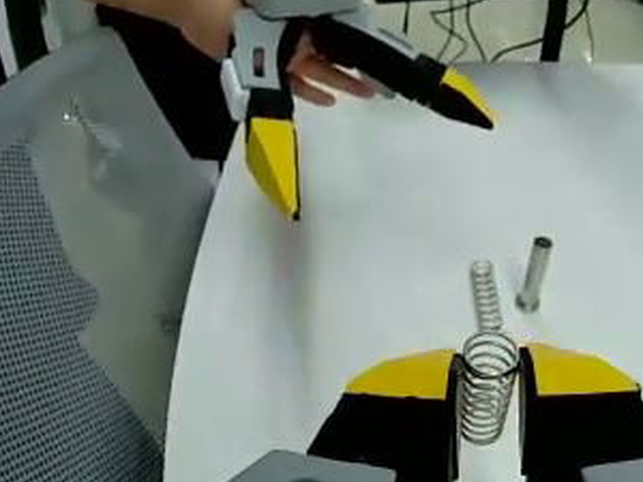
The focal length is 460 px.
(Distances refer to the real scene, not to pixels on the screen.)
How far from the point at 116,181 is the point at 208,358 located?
13.9cm

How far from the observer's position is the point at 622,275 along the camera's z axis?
0.899ft

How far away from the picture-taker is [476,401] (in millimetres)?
125

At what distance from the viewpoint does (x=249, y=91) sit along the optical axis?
0.220 metres

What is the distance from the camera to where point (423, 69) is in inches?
10.73

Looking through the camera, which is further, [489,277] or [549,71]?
[549,71]

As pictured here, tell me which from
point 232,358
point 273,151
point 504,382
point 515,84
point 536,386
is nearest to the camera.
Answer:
point 536,386

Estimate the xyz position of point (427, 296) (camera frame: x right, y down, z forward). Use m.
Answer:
(0.068, 0.037, 0.293)

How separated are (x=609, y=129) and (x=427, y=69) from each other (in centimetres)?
28.4

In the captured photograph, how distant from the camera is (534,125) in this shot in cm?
43.4

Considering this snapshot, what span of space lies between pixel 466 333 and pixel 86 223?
254mm

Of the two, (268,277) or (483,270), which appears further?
(268,277)

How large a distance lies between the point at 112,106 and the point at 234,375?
210 millimetres

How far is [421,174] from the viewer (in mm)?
392

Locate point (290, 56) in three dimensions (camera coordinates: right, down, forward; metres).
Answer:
(-0.023, -0.109, 0.261)

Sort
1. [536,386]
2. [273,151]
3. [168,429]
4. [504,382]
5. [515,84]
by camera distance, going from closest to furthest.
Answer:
[536,386] → [504,382] → [273,151] → [168,429] → [515,84]

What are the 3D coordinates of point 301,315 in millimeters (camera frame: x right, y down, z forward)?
(-15, 49, 296)

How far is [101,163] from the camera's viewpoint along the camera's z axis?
11.80 inches

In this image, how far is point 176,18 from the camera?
0.272 metres

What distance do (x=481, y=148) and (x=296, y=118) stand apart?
203mm

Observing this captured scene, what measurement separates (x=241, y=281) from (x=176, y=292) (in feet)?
0.186

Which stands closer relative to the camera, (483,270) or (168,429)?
(168,429)

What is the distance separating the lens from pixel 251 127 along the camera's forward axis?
0.210 meters
